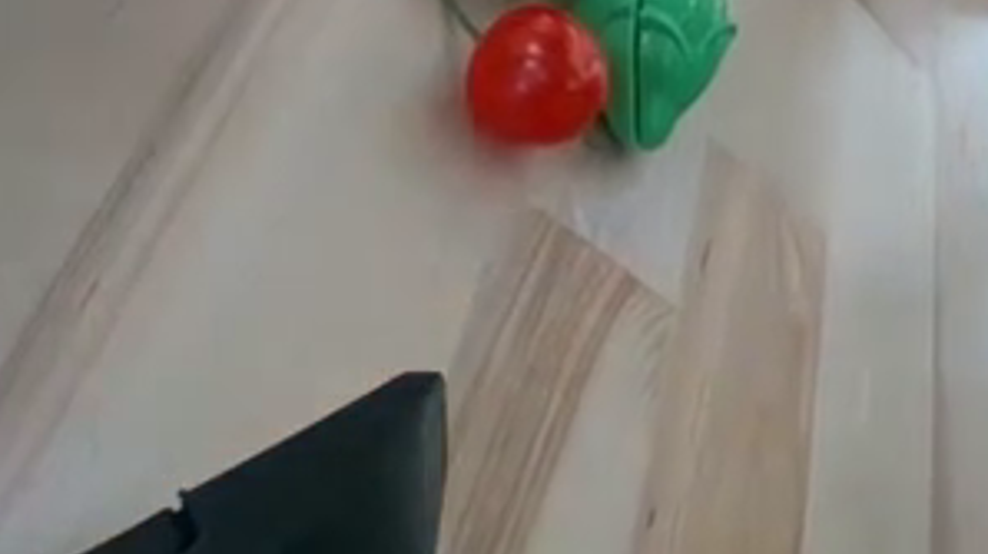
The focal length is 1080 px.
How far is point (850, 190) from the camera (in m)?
0.28
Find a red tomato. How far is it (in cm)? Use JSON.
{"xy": [535, 77], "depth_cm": 18.6}
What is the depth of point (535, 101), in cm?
18.7
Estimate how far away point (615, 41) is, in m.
0.21
